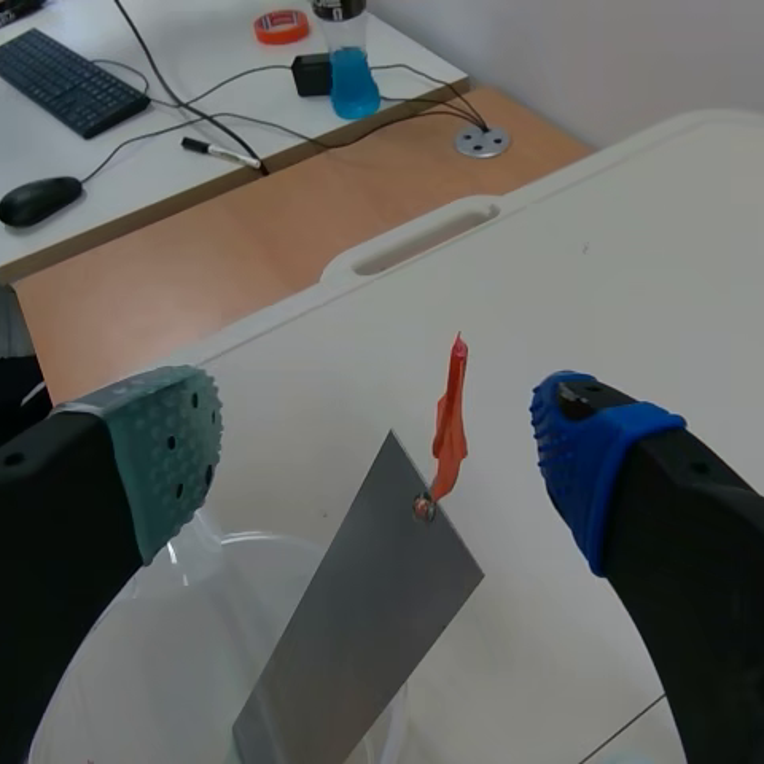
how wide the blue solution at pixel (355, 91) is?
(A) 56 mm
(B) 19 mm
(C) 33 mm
A
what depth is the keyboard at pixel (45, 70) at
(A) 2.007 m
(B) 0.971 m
B
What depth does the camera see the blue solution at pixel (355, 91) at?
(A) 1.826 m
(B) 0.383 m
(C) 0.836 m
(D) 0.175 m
C
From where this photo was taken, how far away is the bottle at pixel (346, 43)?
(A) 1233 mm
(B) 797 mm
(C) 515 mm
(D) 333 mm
B
